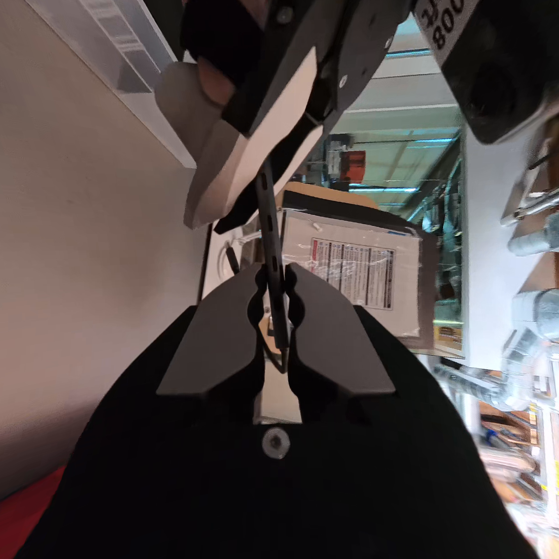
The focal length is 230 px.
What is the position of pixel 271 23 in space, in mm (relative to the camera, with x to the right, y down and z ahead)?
(-3, -83, 76)

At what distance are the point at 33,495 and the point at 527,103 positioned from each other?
0.391m

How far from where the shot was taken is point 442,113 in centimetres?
291.1

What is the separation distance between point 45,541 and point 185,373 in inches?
1.40

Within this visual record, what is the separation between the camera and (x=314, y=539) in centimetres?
3.8

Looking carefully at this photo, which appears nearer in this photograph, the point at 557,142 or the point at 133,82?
the point at 133,82

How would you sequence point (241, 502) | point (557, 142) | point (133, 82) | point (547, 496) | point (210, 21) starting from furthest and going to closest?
point (557, 142)
point (547, 496)
point (133, 82)
point (210, 21)
point (241, 502)

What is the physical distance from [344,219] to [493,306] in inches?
110.72

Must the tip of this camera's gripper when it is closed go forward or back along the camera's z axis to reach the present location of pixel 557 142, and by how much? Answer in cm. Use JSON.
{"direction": "forward", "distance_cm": 233.9}

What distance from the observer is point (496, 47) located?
8.8 cm

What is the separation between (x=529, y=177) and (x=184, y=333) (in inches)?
148.42

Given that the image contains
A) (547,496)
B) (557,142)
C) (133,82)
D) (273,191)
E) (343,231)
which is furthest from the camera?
(557,142)

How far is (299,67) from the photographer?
0.286 ft

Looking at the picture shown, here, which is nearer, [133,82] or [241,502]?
[241,502]

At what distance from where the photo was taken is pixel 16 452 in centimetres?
19.4

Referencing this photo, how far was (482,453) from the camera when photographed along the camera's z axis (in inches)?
93.70

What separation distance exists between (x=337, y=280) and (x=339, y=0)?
40.8 cm

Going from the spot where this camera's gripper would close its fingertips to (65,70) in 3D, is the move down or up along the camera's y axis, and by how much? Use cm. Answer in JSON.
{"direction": "up", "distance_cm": 17.6}

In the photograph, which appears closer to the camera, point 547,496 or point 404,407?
point 404,407

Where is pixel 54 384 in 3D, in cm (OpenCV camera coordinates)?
(-20.9, 9.7, 21.8)

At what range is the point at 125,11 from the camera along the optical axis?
169 mm

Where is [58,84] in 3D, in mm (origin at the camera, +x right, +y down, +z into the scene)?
(-191, -169, 203)

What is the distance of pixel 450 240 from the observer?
3.376 m

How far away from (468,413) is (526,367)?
1.054 metres

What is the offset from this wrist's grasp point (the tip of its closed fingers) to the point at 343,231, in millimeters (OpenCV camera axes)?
(132, -91, 334)

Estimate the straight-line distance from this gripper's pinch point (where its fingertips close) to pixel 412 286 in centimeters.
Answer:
43.3

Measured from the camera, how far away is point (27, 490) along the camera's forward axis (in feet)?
0.637
